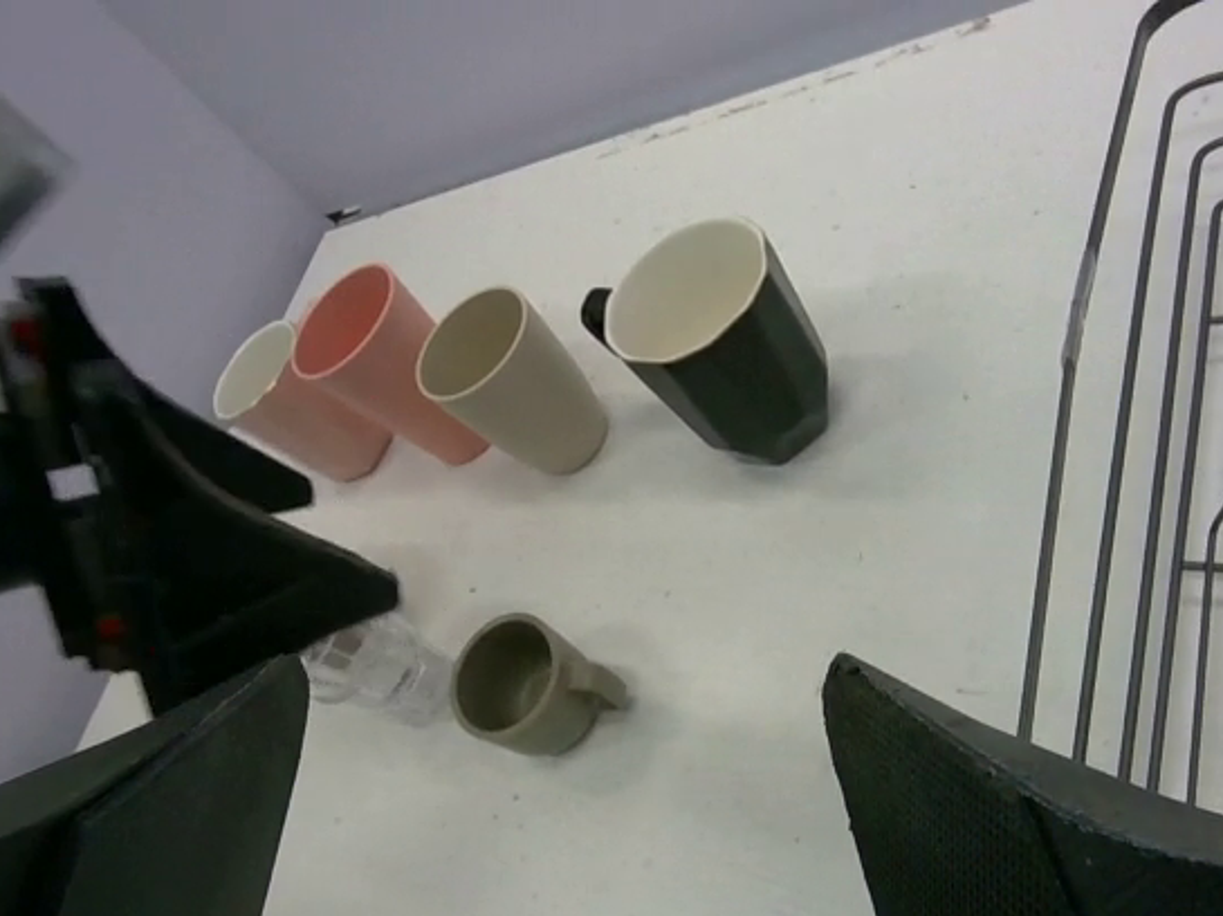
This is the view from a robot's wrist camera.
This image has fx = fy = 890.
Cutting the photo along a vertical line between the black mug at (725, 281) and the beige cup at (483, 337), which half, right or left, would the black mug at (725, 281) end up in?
Right

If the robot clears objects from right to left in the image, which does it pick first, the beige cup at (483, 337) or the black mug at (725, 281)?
The black mug

